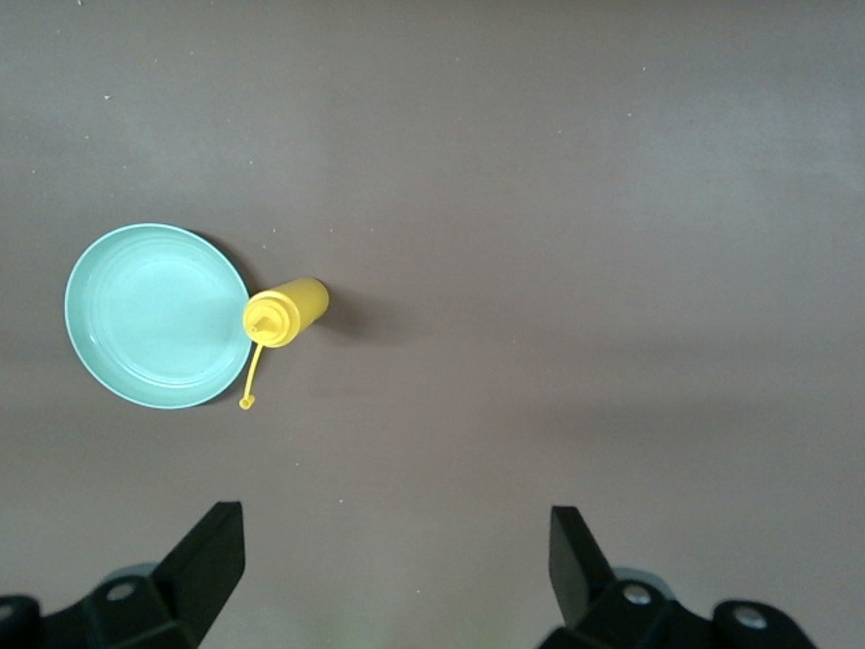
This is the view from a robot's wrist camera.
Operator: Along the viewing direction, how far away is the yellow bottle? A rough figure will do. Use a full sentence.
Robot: The distance from the camera to the yellow bottle comes out to 42 cm.
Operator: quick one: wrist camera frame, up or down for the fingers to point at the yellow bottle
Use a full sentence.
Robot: In the camera picture, the jaws need to travel toward the yellow bottle by going up.
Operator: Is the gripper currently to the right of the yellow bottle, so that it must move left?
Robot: Yes.
